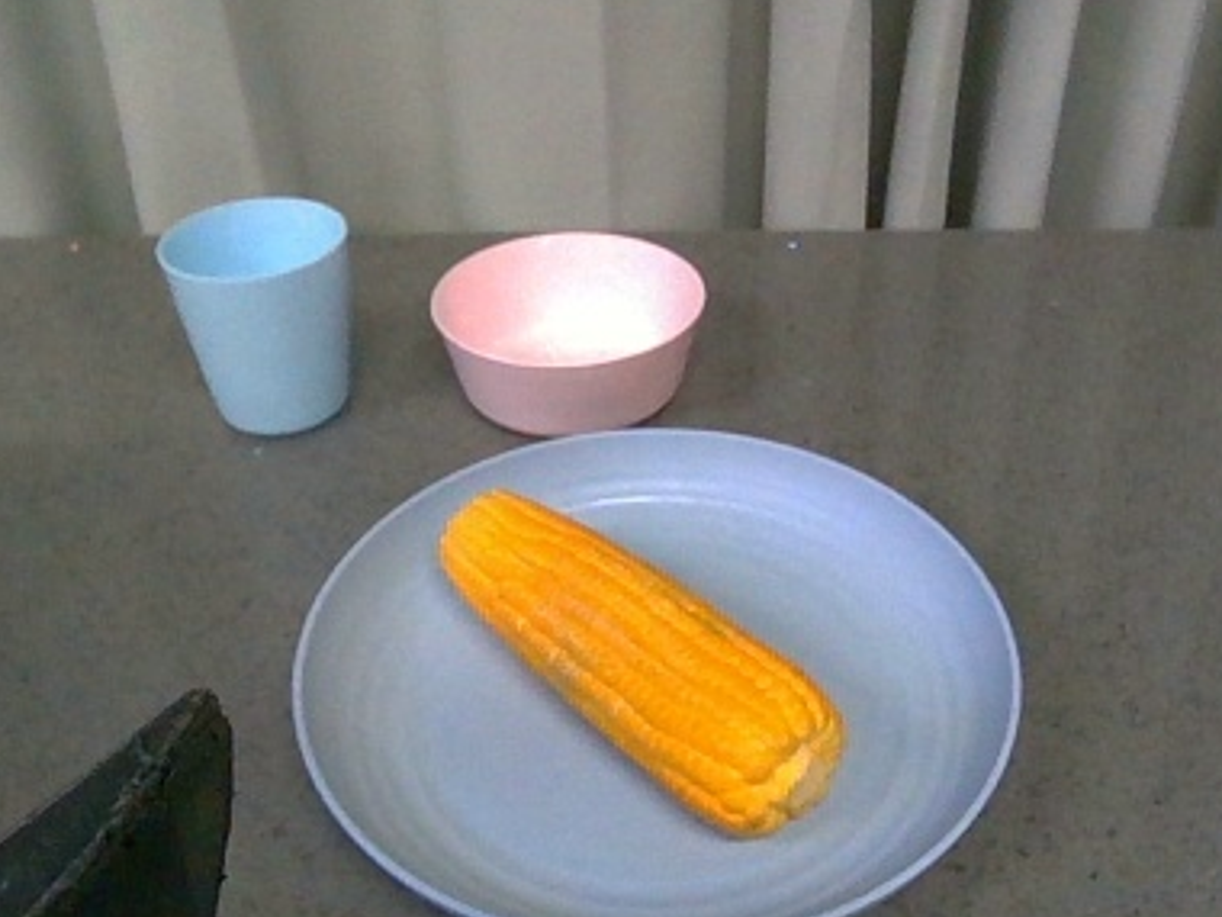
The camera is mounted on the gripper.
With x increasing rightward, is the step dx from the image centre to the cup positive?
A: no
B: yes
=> A: no
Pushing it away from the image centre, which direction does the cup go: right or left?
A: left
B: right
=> A: left
